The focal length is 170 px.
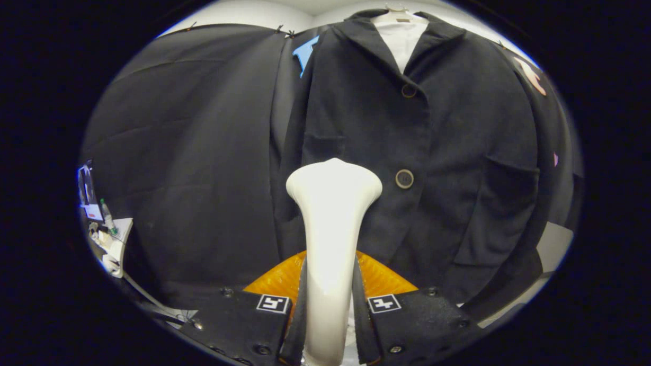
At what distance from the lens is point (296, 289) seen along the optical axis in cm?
8.1

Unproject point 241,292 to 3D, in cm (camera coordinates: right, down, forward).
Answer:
(-4.6, 6.6, 6.3)

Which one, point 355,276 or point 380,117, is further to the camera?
point 380,117

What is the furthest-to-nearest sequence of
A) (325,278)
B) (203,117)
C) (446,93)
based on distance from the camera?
1. (203,117)
2. (446,93)
3. (325,278)

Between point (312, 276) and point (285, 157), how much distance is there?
0.217m

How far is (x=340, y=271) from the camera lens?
0.316 feet

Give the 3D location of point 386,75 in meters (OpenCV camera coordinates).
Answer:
(0.069, -0.143, 0.149)

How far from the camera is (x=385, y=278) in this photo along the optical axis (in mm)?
89

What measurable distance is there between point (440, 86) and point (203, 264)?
1.000 m

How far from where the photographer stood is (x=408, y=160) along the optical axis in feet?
0.533

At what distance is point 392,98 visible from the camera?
159mm

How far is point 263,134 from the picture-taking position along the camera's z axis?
75.2 centimetres

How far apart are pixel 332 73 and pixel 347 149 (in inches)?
5.32

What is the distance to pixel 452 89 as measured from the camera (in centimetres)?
12.9

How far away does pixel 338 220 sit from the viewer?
12.2 cm

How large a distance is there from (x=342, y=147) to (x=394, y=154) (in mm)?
64

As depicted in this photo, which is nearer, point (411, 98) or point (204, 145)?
point (411, 98)

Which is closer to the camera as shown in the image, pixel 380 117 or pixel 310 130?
pixel 380 117

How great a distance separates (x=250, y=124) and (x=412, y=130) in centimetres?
73.5

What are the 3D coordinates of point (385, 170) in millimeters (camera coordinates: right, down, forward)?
(65, -16, 179)

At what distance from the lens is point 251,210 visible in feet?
2.458

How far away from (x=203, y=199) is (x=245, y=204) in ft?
0.688

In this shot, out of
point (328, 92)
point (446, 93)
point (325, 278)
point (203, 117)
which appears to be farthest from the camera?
point (203, 117)
